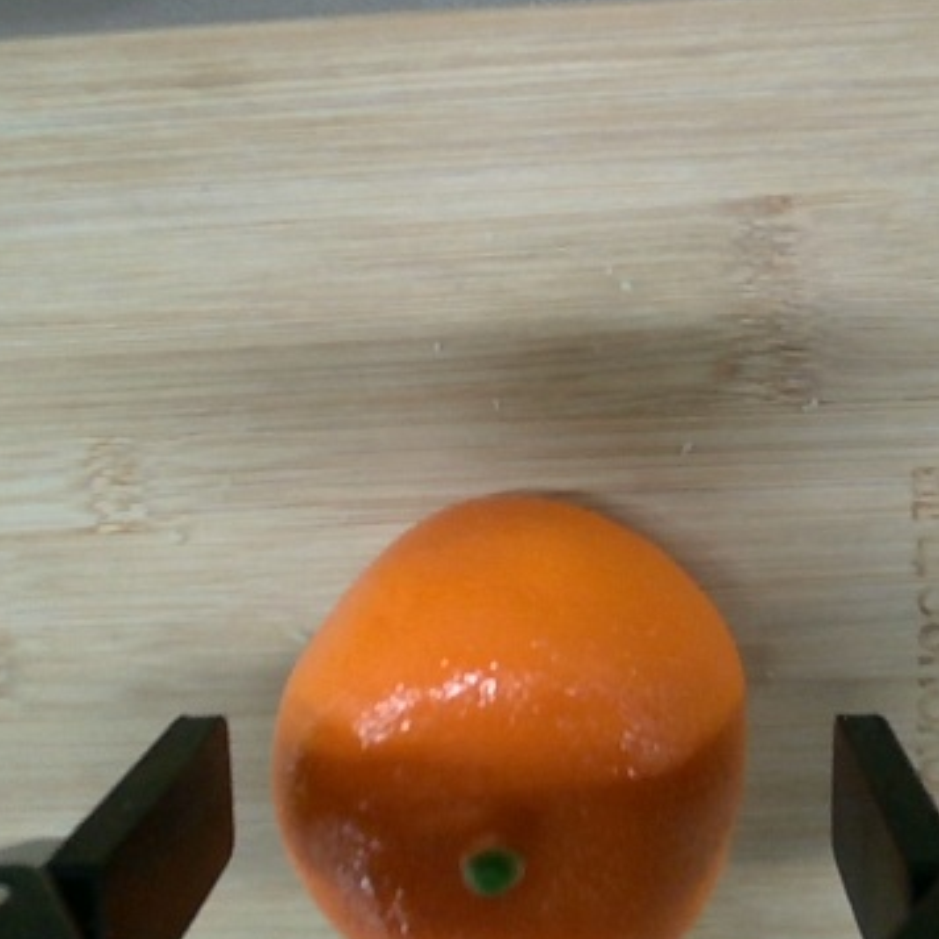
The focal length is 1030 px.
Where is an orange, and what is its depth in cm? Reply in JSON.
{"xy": [513, 724], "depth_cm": 13.9}
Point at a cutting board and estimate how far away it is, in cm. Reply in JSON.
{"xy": [188, 312], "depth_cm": 18.4}
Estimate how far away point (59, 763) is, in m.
0.199
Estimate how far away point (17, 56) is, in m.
0.178
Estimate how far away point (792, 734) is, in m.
0.193
